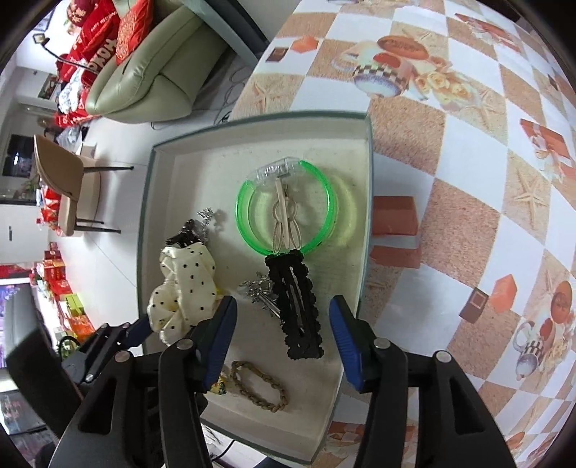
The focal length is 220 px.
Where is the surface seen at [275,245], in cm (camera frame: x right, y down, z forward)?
(-0.5, 0.0, 17.1)

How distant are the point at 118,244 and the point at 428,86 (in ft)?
5.66

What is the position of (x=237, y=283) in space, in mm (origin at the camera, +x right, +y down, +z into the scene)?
(-39, 32, 186)

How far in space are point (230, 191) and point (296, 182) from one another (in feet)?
0.20

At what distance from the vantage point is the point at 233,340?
0.19m

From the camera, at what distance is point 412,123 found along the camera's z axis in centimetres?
13.5

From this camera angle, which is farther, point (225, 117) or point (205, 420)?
point (225, 117)

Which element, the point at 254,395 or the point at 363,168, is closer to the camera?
the point at 363,168

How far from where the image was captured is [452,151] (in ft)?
0.40

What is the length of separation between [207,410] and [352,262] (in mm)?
227

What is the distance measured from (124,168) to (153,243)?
145.8 centimetres

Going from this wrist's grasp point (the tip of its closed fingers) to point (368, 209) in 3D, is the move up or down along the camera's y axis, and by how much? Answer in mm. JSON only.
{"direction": "up", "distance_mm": 58}

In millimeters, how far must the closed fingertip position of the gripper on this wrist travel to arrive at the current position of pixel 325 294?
44

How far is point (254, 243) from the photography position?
0.549ft

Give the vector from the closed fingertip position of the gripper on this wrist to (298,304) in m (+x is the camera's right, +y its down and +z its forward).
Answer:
(0.010, 0.004, 0.021)

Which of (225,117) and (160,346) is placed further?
(225,117)

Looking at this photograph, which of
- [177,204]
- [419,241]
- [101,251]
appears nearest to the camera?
[419,241]

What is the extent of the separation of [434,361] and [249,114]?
0.762 feet

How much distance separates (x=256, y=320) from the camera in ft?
0.59

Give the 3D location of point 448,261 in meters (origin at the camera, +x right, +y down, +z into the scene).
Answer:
(0.121, 0.012, 0.129)

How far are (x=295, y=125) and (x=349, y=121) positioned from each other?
42 millimetres

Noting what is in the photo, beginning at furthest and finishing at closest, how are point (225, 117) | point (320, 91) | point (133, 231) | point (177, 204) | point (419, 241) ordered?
point (133, 231) > point (225, 117) > point (177, 204) > point (320, 91) > point (419, 241)

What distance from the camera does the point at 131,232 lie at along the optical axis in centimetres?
117.7

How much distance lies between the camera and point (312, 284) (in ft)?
0.54

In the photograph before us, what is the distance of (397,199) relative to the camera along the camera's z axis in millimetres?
143

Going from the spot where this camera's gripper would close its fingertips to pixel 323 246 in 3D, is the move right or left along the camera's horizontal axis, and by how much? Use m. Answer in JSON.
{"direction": "right", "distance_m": 0.029}

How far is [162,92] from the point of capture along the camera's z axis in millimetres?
593
